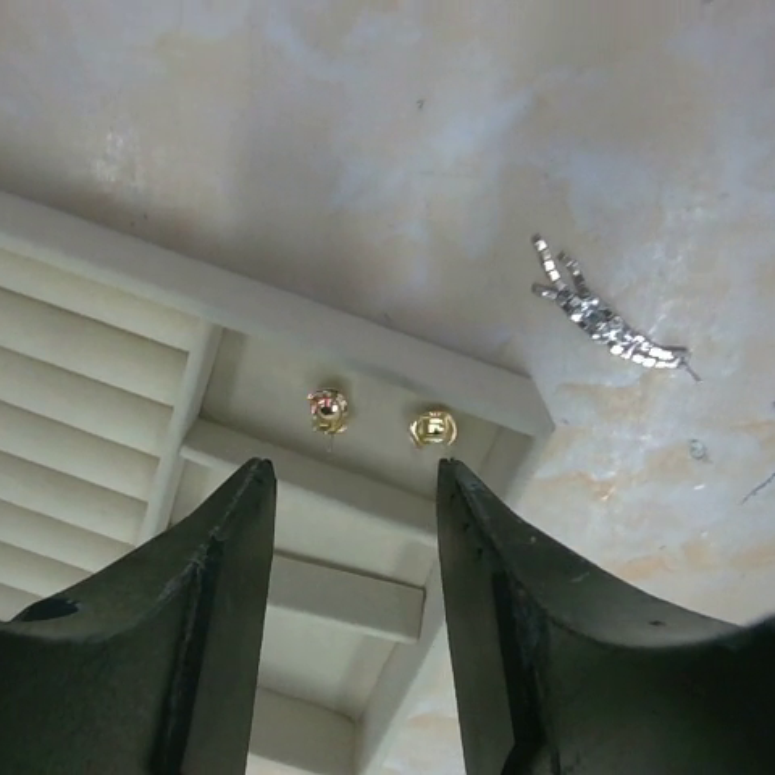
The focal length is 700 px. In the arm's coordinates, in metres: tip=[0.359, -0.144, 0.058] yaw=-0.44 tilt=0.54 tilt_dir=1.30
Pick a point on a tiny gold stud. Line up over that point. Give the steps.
Tiny gold stud: pixel (435, 423)
Spot straight below the gripper: (370, 407)
Gap right in the picture: about 0.017 m
Gap up in the picture: about -0.002 m
Picture right, in the arm's axes = (cos(yaw), sin(yaw)) = (cos(-0.44), sin(-0.44)) = (0.905, -0.426)
Picture up, in the arm's axes = (-sin(yaw), cos(yaw)) = (0.426, 0.905)
Move = gap right * picture right + gap up * picture up = 0.017 * (0.905, -0.426) + (-0.002) * (0.426, 0.905) = (0.015, -0.009) m
Target = tip + move = (0.359, -0.144) + (0.015, -0.009) = (0.374, -0.153) m
Length of the move = sqrt(0.015^2 + (-0.009)^2) = 0.017 m
Lined up before the move (within 0.02 m)? 0.017 < 0.02, so yes
